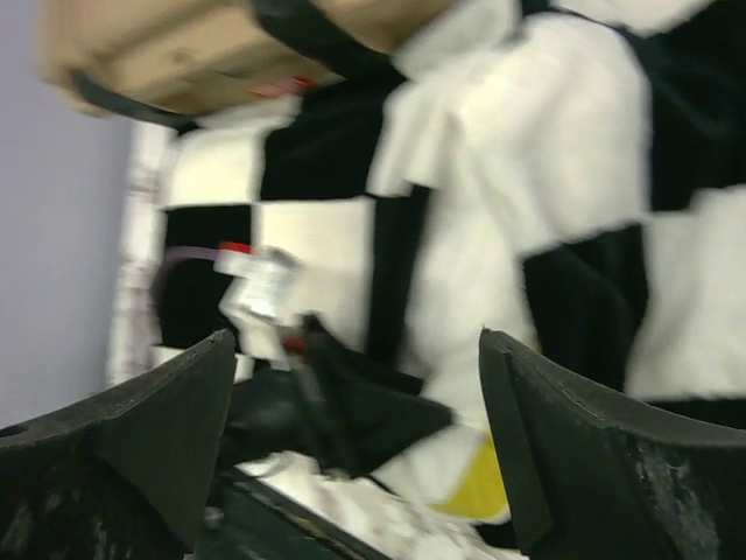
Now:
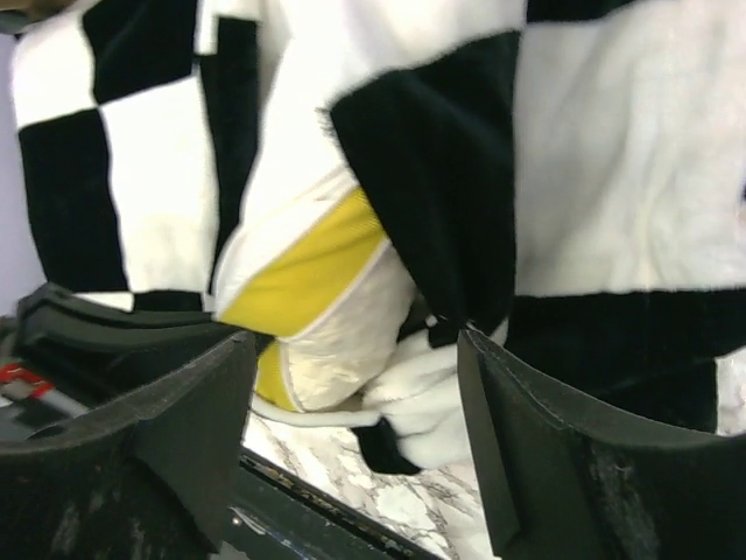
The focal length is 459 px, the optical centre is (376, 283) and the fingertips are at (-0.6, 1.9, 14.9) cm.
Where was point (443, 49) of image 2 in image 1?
[583, 236]
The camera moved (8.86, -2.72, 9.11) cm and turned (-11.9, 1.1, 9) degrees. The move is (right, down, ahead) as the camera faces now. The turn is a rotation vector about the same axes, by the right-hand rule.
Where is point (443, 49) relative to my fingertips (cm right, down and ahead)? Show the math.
Match in image 1: (583, 236)
Lens distortion: small
Corrected for the turn = (583, 236) rotated by (11.9, -1.1, -9) degrees = (565, 104)
Disparity in x = 565 - 443 = 122 px
Pixels from centre = 565 - 376 = 189 px
Depth = (focal length * move right - pixels from centre * move ahead) / disparity = (459 * 8.86 - 189 * 9.11) / 122 = (4066.74 - 1721.79) / 122 = 2344.95 / 122 = 19.2 cm
Right of the camera = (x - centre x) * depth / focal length = (443 - 376) * 19.2 / 459 = 2.8 cm
Down from the camera = (y - centre y) * depth / focal length = (49 - 283) * 19.2 / 459 = -9.8 cm
Offset = (right, down, depth) - fingertips = (2.8, -9.8, 19.2) - (-0.6, 1.9, 14.9) = (3.4, -11.7, 4.3) cm
Would closing now pinch that exact spot? no
